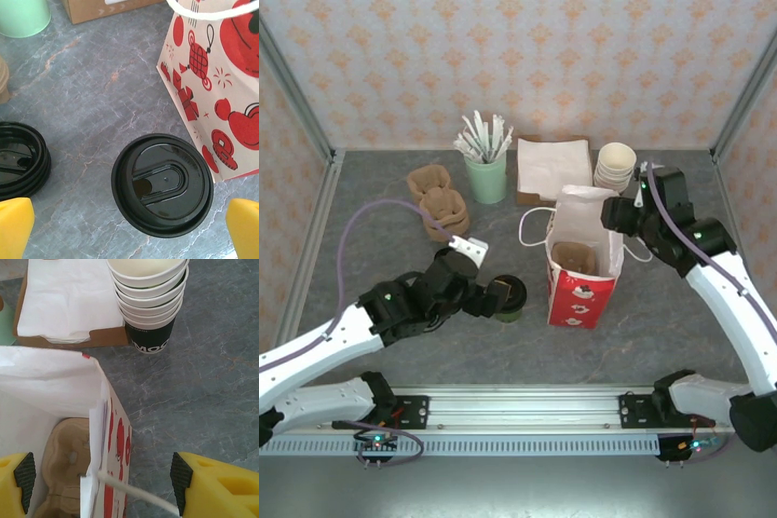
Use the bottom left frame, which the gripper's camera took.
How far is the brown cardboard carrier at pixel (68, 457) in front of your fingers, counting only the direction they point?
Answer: Still 181 mm.
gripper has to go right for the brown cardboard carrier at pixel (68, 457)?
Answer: no
